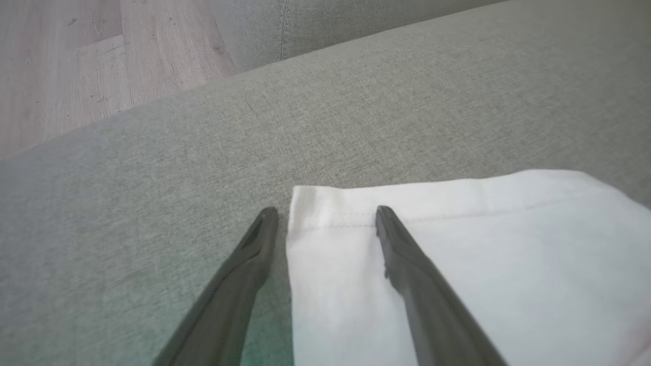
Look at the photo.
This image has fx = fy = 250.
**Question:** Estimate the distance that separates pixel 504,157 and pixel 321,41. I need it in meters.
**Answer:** around 0.241 meters

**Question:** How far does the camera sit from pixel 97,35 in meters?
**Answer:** around 0.686 meters

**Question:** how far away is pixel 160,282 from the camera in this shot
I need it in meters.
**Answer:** around 0.090 meters

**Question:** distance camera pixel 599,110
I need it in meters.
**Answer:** around 0.124 meters

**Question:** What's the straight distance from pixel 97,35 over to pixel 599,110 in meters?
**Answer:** around 1.073 meters

